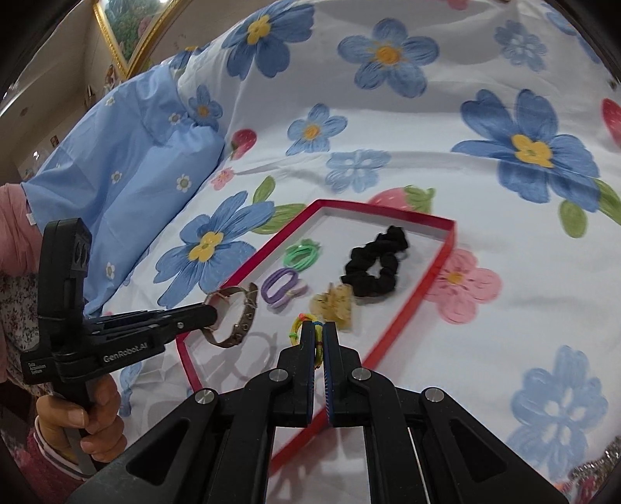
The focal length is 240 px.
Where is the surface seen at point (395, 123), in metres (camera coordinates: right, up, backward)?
(0.145, 0.260, -0.361)

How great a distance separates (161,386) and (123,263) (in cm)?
44.0

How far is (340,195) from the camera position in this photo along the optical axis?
0.369 meters

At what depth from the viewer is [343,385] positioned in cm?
7.6

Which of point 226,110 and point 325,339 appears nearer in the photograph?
point 325,339

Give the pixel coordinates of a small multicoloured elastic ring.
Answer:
[301, 328]

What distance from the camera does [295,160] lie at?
0.433 meters

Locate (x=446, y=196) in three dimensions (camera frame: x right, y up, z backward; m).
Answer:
(0.163, 0.087, -0.258)

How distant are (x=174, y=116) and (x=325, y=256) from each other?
78.5 cm

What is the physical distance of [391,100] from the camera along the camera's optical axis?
346 mm

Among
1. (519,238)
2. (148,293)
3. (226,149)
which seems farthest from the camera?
(226,149)

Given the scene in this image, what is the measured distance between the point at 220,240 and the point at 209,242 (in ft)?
0.100

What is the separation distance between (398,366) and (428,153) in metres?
0.296

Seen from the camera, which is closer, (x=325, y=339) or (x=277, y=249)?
(x=325, y=339)

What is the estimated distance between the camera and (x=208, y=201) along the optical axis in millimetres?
536

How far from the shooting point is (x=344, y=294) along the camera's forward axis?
0.214 meters

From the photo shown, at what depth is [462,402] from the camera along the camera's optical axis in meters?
0.126

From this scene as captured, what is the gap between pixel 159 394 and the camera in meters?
0.197
